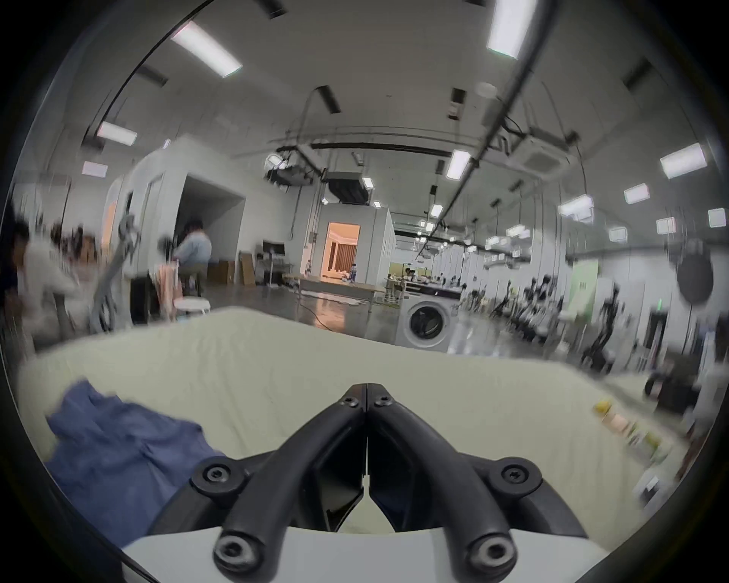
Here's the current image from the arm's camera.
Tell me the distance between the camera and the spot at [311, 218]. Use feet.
around 22 feet
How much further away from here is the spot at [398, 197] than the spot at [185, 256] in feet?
around 23 feet
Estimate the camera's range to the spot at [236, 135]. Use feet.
around 18 feet
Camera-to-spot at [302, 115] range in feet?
around 15 feet
